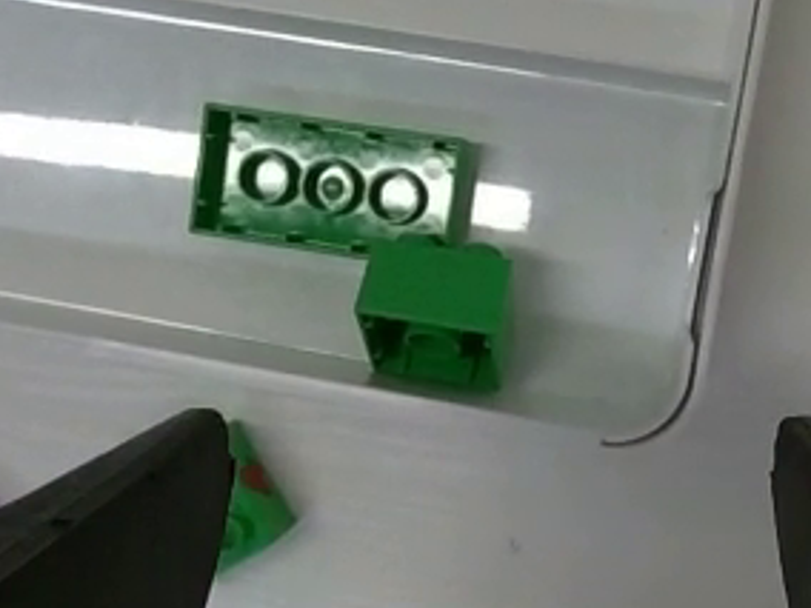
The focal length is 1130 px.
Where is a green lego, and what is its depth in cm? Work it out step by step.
Location: (281, 178)
Endpoints: (200, 167), (468, 206)
Apparent span = √((468 − 200)² + (206 − 167)²) = 271 px
Actual span ≈ 6.5 cm
Distance from the camera = focal length × actual span ÷ apparent span = 1130 × 6.5 ÷ 271 = 27.1 cm
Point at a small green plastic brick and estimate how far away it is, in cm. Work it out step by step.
Location: (435, 306)
Endpoints: (357, 307), (510, 322)
Apparent span = √((510 − 357)² + (322 − 307)²) = 154 px
Actual span ≈ 3.3 cm
Distance from the camera = focal length × actual span ÷ apparent span = 1130 × 3.3 ÷ 154 = 24.2 cm
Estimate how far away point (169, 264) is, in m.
0.282
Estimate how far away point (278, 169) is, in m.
0.269
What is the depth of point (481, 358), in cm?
25.6
